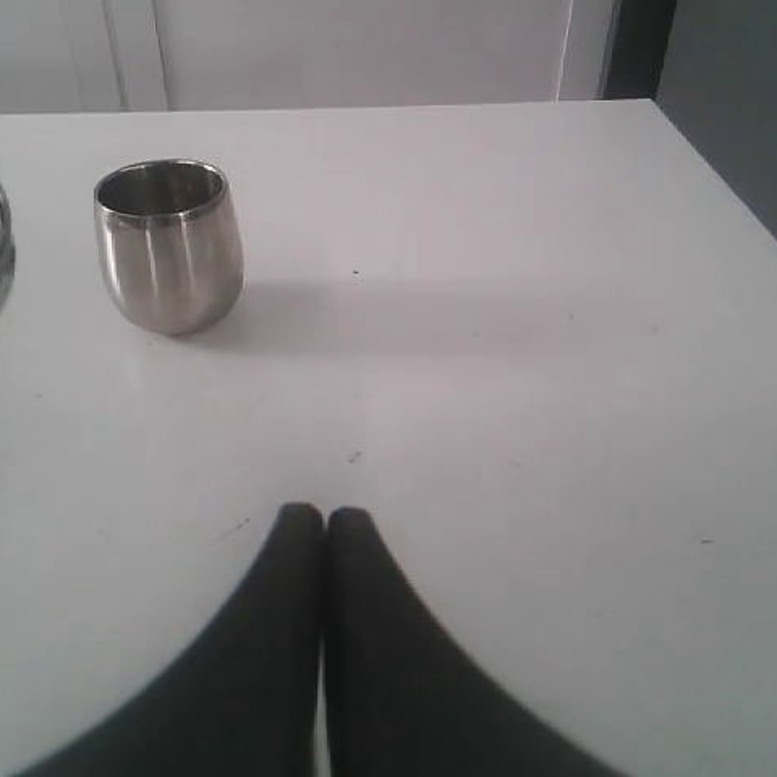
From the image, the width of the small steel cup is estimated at 72 mm.
